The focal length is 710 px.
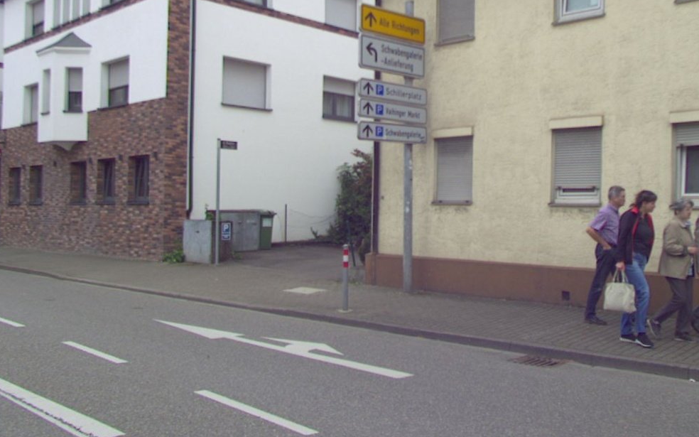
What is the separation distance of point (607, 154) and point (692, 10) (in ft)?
7.14

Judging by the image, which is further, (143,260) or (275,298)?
(143,260)

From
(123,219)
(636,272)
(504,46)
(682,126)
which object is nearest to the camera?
(636,272)

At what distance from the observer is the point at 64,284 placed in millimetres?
14510

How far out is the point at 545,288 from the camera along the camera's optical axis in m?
10.7

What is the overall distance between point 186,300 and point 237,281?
2026 mm

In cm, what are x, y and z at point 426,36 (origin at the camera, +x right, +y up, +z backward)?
(137, 312, -1234)

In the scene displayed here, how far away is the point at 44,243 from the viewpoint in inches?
942

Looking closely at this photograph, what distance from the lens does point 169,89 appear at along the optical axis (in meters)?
18.5

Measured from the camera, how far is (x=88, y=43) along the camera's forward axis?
21.7 meters

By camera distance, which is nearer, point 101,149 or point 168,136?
point 168,136

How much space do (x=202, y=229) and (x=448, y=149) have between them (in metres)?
7.71

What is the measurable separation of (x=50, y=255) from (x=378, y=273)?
1254 centimetres

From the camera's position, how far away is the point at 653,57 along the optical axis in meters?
9.63

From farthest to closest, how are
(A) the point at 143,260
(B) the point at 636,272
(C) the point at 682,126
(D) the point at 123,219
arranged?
1. (D) the point at 123,219
2. (A) the point at 143,260
3. (C) the point at 682,126
4. (B) the point at 636,272

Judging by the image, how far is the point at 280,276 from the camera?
1430 centimetres

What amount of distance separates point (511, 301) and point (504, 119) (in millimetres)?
2868

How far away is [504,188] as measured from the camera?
11.3 metres

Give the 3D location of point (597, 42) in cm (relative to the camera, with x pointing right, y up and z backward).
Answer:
(364, 252, -1022)

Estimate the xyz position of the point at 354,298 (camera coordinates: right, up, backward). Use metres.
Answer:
(0.07, -1.22, -11.14)

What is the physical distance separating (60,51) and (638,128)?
17920 millimetres

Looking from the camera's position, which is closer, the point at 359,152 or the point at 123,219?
the point at 123,219

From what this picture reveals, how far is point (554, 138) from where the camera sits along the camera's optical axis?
1072 cm
